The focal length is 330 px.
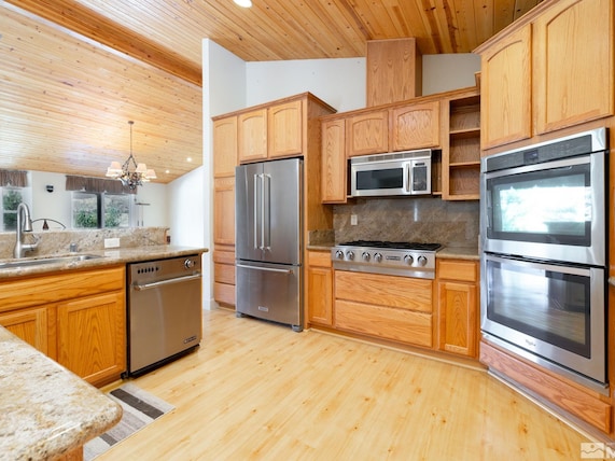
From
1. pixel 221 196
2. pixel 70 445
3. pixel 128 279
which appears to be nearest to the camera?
pixel 70 445

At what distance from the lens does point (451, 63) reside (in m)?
3.55

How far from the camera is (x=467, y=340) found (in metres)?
2.55

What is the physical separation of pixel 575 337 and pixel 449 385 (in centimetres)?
84

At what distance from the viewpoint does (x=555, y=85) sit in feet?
6.33

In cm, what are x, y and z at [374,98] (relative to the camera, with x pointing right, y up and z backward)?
(71, 141, -354)

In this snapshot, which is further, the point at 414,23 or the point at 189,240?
the point at 189,240

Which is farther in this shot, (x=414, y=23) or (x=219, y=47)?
(x=219, y=47)

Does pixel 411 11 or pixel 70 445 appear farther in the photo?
pixel 411 11

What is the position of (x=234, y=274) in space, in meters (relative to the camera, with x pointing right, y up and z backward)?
(-0.87, -0.51, -3.87)

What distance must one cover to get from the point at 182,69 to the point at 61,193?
196 inches

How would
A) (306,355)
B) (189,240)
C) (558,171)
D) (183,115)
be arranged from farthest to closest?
(189,240), (183,115), (306,355), (558,171)

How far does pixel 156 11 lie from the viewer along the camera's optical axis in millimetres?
3315

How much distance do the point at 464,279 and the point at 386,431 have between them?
1296 millimetres

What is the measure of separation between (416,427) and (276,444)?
0.79m

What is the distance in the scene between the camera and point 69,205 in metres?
7.77

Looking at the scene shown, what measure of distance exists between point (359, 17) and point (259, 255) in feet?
8.37

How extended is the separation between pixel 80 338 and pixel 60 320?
0.17 m

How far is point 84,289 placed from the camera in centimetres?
204

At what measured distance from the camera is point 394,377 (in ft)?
7.99

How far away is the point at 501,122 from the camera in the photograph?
228 centimetres

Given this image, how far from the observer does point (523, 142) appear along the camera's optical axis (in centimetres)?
213

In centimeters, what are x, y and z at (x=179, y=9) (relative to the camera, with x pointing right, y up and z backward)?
(-128, 221, -326)
